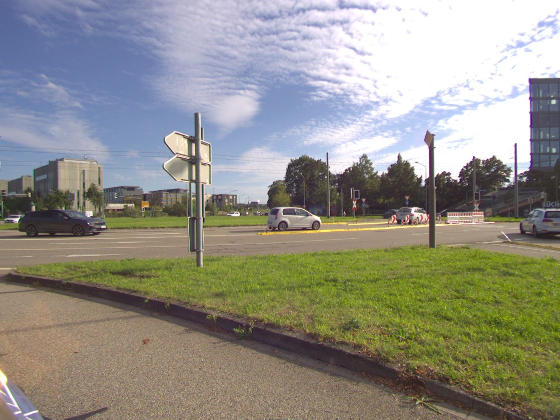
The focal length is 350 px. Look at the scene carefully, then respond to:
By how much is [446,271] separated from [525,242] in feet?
35.5

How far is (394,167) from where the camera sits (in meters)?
68.8

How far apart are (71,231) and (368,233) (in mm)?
16276

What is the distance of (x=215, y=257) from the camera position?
9.57 meters

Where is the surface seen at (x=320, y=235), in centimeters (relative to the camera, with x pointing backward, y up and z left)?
(-1884, -131, -221)

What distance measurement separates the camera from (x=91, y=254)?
39.2 ft

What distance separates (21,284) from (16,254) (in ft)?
20.4

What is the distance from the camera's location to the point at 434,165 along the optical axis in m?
11.4

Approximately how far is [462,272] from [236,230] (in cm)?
1736

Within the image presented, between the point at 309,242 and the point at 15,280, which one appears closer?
the point at 15,280

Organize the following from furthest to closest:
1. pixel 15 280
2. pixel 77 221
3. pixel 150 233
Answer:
1. pixel 150 233
2. pixel 77 221
3. pixel 15 280

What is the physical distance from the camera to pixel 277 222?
2144 centimetres

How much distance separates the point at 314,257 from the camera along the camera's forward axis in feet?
31.0

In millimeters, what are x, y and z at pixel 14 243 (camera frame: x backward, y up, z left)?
(-16166, -1506, 12287)

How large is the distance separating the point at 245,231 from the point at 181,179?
574 inches

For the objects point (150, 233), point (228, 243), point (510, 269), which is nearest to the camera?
point (510, 269)

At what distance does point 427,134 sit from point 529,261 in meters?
5.25

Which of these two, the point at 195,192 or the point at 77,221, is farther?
the point at 77,221

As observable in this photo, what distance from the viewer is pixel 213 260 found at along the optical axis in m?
8.78

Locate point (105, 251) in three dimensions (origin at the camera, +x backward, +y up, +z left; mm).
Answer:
(-12445, -1445, 6224)

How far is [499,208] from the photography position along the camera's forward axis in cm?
7541

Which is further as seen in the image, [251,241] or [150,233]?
[150,233]

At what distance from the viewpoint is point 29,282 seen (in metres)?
7.18
